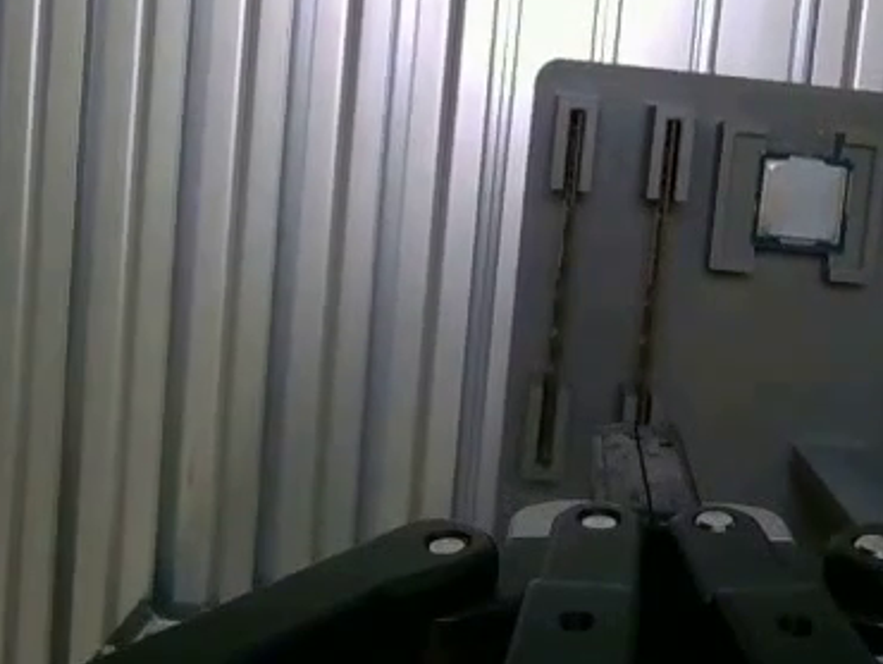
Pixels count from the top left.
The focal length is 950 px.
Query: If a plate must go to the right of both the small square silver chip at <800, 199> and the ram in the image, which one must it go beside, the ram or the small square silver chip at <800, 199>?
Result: the small square silver chip
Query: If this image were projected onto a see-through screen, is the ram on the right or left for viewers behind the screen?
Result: left
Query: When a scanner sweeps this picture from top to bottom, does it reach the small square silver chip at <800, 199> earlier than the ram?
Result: yes
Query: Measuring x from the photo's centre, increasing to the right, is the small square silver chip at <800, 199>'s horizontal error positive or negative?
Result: positive
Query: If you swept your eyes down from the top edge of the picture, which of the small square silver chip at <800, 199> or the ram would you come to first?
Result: the small square silver chip
